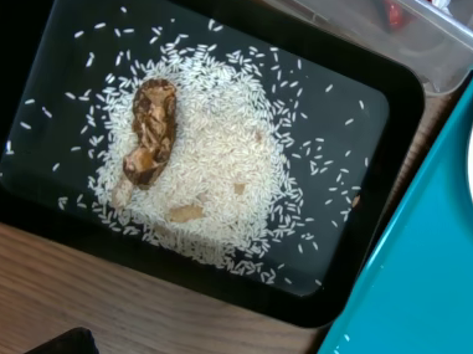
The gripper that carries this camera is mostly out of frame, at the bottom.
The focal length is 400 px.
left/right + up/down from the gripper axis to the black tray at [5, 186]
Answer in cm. Left: 20.2 centimeters; down: 3.9 centimeters.
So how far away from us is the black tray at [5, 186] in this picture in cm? ~28.3 centimeters.
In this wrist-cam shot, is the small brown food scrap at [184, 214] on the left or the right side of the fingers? Left.
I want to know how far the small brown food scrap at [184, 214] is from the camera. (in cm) ~29.2 centimeters.
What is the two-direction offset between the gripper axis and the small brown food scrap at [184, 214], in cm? Left: 7.7 centimeters; down: 6.0 centimeters.
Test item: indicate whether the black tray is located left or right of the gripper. Left.
